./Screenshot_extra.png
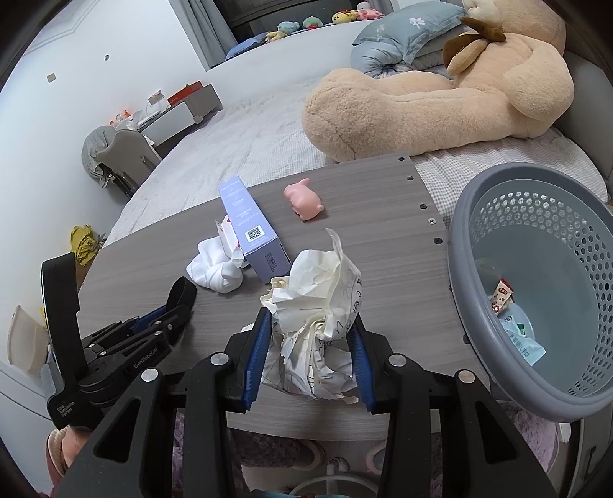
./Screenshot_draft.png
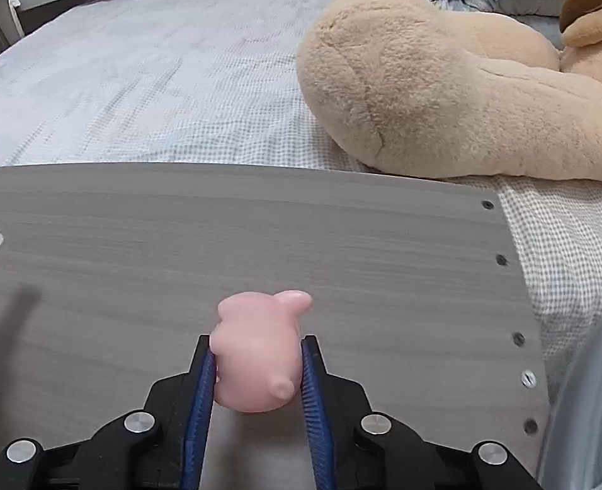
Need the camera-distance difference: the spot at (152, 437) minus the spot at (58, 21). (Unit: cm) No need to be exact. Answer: about -92 centimetres
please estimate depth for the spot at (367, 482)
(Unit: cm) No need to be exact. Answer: about 6 centimetres
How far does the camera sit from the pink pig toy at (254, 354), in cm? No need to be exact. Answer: about 10 centimetres
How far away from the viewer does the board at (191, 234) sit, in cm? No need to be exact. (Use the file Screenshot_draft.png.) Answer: about 21 centimetres
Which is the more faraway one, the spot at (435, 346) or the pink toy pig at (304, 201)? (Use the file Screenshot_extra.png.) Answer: the pink toy pig at (304, 201)
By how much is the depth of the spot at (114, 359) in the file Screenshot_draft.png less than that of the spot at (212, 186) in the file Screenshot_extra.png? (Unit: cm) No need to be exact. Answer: 46 centimetres
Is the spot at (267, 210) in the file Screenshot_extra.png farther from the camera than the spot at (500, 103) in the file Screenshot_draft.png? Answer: no
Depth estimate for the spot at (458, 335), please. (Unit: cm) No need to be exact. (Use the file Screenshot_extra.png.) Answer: about 14 centimetres
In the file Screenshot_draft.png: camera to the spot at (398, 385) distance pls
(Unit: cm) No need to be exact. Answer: about 16 centimetres
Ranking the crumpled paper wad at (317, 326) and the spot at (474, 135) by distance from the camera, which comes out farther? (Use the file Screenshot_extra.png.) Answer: the spot at (474, 135)
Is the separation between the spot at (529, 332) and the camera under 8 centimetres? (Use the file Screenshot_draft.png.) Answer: no
